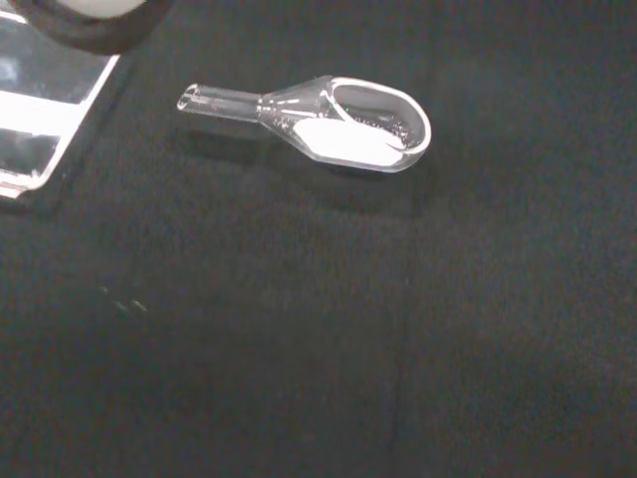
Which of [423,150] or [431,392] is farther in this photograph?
[423,150]

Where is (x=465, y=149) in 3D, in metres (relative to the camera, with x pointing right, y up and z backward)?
(0.065, 0.041, -0.276)

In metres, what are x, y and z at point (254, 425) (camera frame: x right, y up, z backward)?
(-0.023, -0.063, -0.206)

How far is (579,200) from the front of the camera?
26.8 cm

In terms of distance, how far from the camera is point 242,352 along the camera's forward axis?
8.61 inches

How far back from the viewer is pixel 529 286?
9.59 inches

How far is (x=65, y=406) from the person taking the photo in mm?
204

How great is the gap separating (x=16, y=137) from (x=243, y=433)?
6.06 inches

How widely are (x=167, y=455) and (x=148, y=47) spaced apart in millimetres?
187

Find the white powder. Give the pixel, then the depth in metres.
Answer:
[344,142], 0.262 metres

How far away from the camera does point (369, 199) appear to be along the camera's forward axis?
257 millimetres

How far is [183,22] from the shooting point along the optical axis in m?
0.30

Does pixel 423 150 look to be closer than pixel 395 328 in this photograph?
No

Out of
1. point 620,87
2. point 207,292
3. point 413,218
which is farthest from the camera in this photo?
point 620,87

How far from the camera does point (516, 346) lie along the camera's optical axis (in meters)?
0.23

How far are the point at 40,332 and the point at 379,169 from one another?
5.80 inches

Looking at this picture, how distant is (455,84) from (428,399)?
157 millimetres

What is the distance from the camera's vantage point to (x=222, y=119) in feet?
0.89
